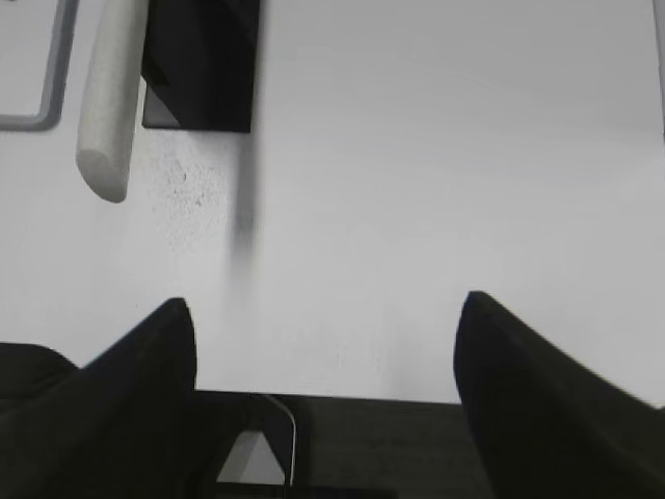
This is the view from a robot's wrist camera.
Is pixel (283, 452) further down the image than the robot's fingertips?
yes
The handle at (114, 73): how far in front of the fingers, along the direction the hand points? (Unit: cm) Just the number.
13.7
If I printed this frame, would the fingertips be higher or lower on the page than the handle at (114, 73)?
lower
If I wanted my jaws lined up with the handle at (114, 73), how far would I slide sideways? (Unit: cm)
left by 9.2
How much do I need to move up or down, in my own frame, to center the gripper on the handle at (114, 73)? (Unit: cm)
up by 4.3
